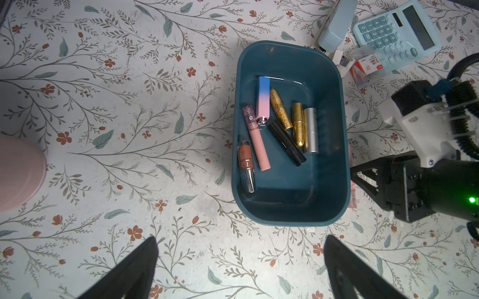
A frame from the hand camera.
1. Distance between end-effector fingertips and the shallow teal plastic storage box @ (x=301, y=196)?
214 mm
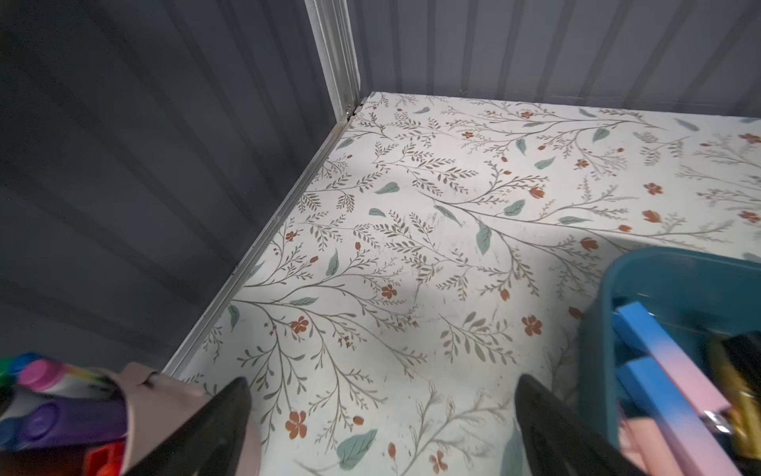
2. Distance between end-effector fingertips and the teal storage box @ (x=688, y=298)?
256 mm
